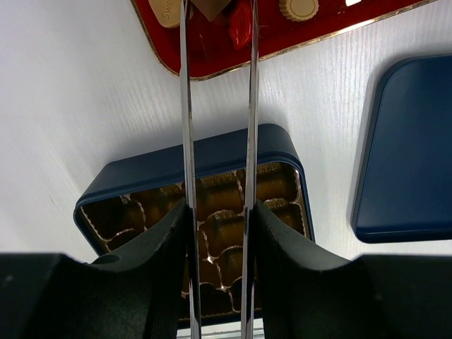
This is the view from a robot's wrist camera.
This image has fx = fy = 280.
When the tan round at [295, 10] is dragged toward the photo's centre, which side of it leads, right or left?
left
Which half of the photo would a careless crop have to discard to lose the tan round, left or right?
right
